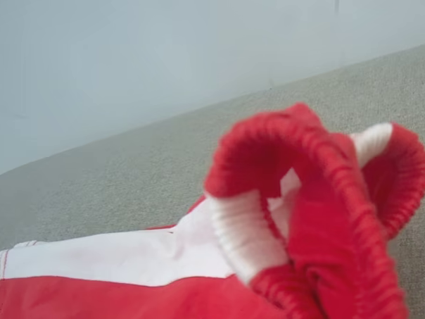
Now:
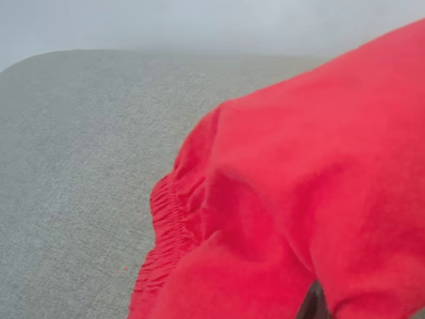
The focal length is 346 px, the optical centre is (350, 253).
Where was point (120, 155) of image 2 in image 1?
[56, 220]
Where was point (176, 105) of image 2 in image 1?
[103, 168]
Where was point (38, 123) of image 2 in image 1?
out of view
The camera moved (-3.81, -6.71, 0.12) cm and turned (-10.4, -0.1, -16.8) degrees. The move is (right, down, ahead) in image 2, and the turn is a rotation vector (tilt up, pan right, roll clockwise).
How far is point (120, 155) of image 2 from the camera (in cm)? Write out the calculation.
In image 1: (56, 220)
Lens distortion: too large to triangulate
Depth by eye ≈ 25.0 cm
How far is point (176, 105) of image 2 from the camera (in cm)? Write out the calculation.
In image 1: (103, 168)
Lens distortion: too large to triangulate
Depth by eye ≈ 27.6 cm
